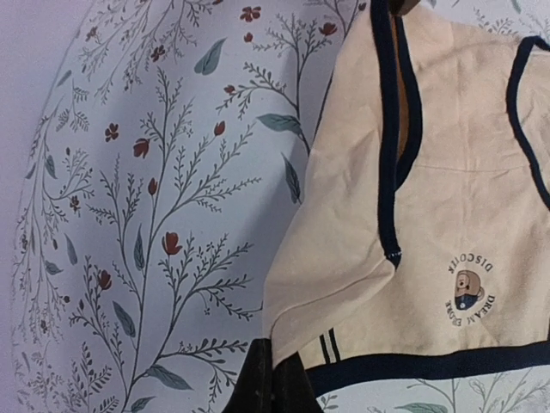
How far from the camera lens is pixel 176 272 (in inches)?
7.02

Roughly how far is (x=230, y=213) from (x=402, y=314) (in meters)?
0.11

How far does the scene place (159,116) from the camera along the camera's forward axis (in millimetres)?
195

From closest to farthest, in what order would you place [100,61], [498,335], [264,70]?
[498,335] → [264,70] → [100,61]

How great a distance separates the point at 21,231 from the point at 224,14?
302 millimetres

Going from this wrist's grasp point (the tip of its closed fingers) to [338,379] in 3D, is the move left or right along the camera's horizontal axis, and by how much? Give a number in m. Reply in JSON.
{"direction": "right", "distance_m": 0.037}

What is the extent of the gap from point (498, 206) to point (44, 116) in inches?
15.91

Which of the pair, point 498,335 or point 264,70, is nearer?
point 498,335

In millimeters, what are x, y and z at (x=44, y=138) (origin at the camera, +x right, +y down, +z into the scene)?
(-242, -68, 241)

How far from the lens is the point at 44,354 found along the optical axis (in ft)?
0.72

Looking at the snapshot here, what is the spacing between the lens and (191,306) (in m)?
0.17

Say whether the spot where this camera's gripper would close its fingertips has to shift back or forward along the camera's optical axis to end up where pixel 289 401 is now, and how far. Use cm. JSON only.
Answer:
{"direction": "back", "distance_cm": 3.5}

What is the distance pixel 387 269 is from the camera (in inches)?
5.32

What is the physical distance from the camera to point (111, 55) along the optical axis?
0.22m

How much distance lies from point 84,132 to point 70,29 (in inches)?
6.11

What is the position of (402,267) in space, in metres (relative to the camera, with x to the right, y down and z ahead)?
(0.066, 0.033, 0.136)

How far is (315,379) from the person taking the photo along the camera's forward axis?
0.477 ft

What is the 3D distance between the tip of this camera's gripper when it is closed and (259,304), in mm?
69

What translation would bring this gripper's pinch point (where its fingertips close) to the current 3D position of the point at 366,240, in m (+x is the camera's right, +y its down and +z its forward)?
(0.047, -0.033, 0.048)

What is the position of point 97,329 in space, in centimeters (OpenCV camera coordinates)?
(-14.4, 10.4, 19.6)

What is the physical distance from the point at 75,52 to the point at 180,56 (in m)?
0.17

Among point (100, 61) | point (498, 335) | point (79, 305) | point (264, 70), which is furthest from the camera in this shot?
point (100, 61)

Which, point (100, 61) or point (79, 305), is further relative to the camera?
point (100, 61)

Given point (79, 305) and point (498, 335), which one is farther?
point (79, 305)

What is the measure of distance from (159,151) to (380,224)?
149 mm

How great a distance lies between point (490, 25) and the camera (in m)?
0.14

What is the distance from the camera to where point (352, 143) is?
0.15m
